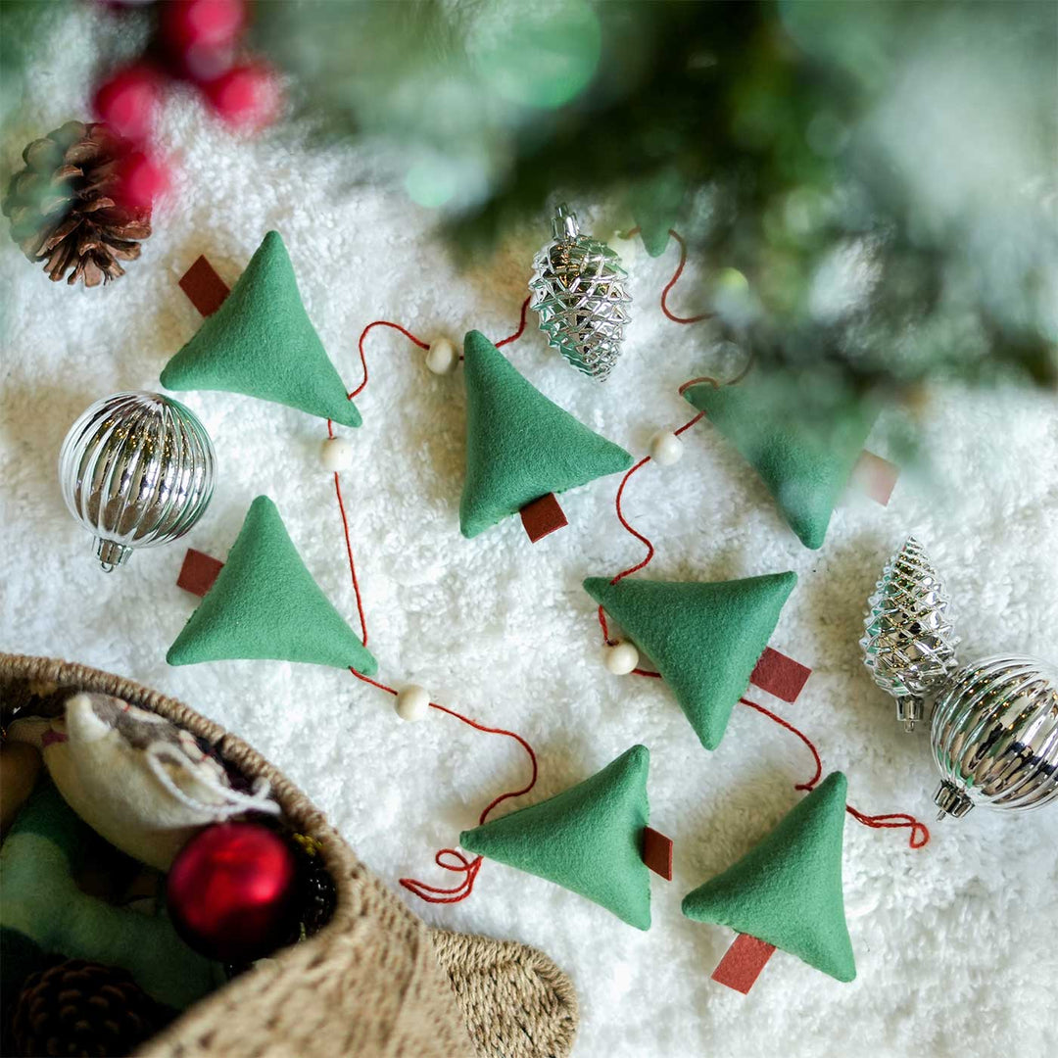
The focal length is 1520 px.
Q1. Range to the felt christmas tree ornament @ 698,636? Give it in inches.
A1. Around 25.6in.

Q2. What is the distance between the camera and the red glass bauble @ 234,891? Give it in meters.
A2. Around 0.578m.

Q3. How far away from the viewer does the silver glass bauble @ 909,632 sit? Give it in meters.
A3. Around 0.639m.

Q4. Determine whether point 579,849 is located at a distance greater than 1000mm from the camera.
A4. No.

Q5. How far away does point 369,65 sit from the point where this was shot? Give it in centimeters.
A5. Around 60.4cm.

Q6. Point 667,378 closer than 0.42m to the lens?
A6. No.

